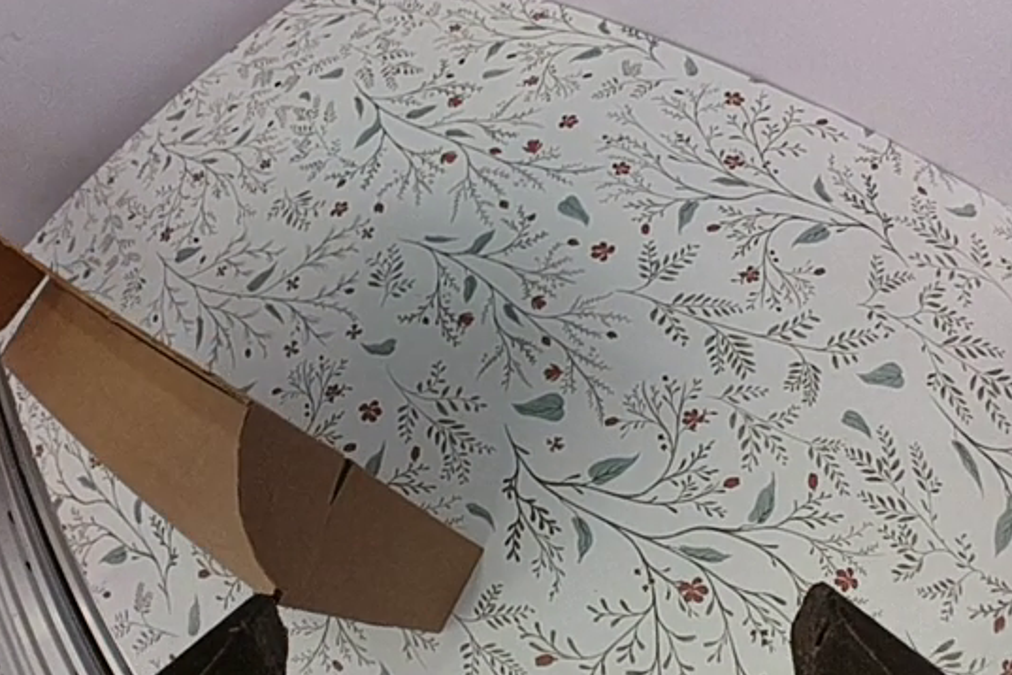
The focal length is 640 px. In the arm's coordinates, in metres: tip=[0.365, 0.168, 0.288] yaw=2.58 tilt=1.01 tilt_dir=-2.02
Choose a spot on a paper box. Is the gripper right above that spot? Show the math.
Paper box: at (262, 494)
Spot straight below the gripper: (626, 657)
Offset right in the image ≈ -0.095 m
Offset up in the image ≈ 0.043 m
Image right, in the arm's axes = (cos(yaw), sin(yaw)) = (cos(2.58), sin(2.58)) = (-0.846, 0.533)
Image up, in the arm's axes = (-sin(yaw), cos(yaw)) = (-0.533, -0.846)
Move = offset right * image right + offset up * image up = -0.095 * (-0.846, 0.533) + 0.043 * (-0.533, -0.846) = (0.057, -0.087) m
New position = tip + move = (0.365, 0.168) + (0.057, -0.087) = (0.422, 0.081) m
Length of the move = sqrt(0.057^2 + (-0.087)^2) = 0.104 m
Lined up (within 0.02 m)? 0.104 >= 0.02, so no
